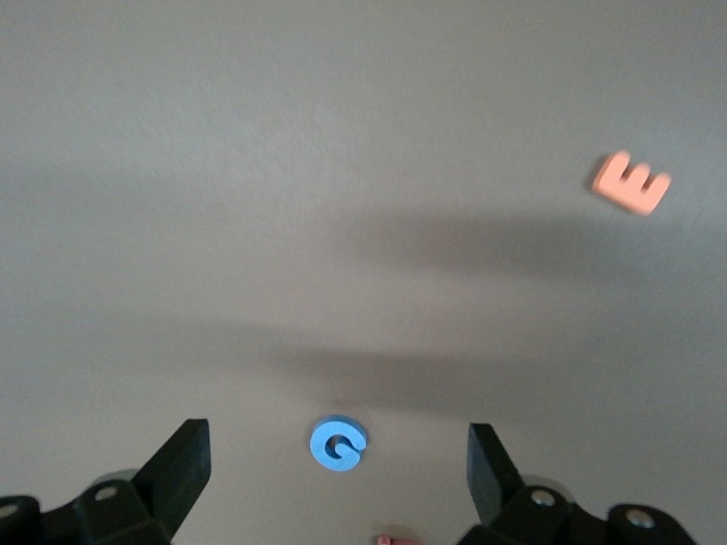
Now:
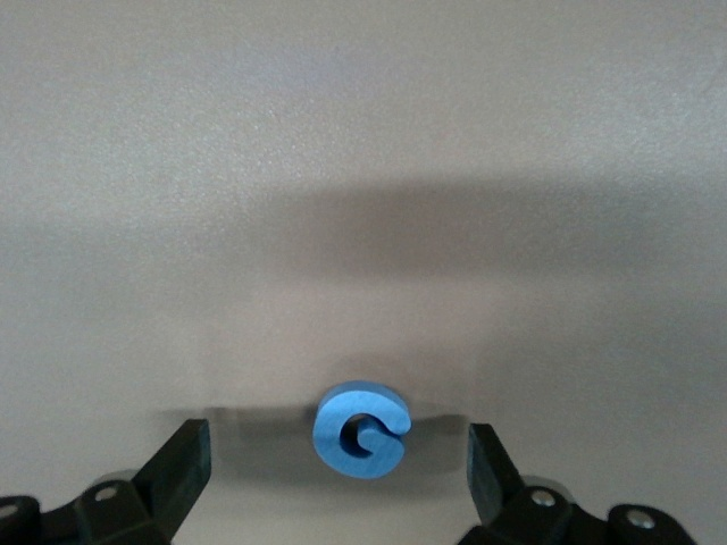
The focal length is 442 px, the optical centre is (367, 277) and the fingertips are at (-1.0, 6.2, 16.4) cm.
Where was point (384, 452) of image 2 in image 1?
[349, 457]
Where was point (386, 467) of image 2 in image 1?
[349, 465]
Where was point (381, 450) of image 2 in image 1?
[347, 456]
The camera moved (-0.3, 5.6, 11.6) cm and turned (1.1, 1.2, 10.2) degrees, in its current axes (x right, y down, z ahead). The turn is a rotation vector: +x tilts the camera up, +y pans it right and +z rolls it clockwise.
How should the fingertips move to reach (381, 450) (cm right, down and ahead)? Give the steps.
In image 1: (347, 456)
Lens distortion: small
Corrected for the turn = (347, 456) rotated by (-1.1, -1.2, -10.2) degrees = (371, 468)
Parallax in y = 468 - 450 = 18 px
Pixels from centre = 468 - 277 = 191 px
Depth = (focal length · move down - pixels from centre · move ahead) / parallax = (442 · 5.6 - 191 · 11.6) / 18 = (2475.2 - 2215.6) / 18 = 259.6 / 18 = 14.4 cm
Right of the camera = (x - centre x) · depth / focal length = (381 - 367) · 14.4 / 442 = 0.5 cm
Down from the camera = (y - centre y) · depth / focal length = (450 - 277) · 14.4 / 442 = 5.6 cm
Offset = (right, down, depth) - fingertips = (0.5, 5.6, 14.4) - (-1.0, 6.2, 16.4) = (1.5, -0.6, -2.0) cm
Is that point where the fingertips would close? yes
